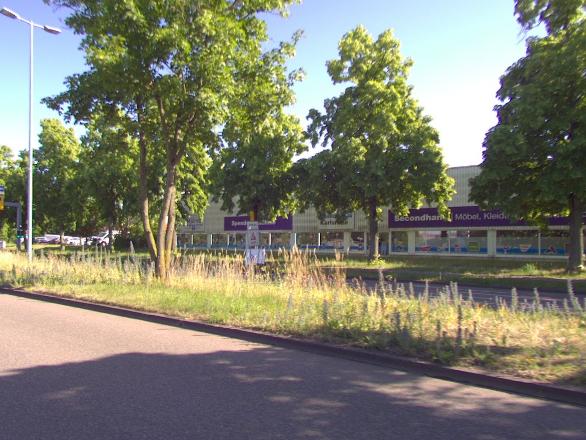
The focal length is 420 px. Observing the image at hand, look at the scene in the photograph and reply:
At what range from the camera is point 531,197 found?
21.3m

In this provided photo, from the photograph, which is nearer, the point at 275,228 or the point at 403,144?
the point at 403,144

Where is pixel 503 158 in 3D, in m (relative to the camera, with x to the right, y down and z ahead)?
(9.64, -2.76, 20.69)

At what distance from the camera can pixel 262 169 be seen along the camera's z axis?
28942mm

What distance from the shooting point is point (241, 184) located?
30.7 m

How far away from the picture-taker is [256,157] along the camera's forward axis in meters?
30.8

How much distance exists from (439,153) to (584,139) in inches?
295

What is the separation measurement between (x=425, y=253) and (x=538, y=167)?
38.0 feet

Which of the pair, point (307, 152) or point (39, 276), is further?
point (307, 152)

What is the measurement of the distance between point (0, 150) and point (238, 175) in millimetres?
52046

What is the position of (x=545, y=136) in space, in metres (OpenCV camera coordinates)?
(13.34, -4.33, 24.15)

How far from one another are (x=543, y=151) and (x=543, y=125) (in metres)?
1.21

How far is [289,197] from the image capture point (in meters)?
30.3

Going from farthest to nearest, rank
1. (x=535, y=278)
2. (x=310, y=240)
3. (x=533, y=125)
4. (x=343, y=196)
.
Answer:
(x=310, y=240) > (x=343, y=196) > (x=533, y=125) > (x=535, y=278)

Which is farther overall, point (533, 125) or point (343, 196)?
point (343, 196)

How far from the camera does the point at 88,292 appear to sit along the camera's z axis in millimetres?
9372

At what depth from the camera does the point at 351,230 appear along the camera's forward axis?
3783cm

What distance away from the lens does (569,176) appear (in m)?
19.5

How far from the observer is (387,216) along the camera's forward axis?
36.2m

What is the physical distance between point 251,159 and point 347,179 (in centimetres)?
950

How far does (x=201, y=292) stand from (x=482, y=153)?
55.1 ft

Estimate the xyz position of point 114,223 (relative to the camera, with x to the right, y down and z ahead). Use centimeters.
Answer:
(-1954, 37, 4434)

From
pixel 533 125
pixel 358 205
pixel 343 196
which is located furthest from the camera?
pixel 358 205
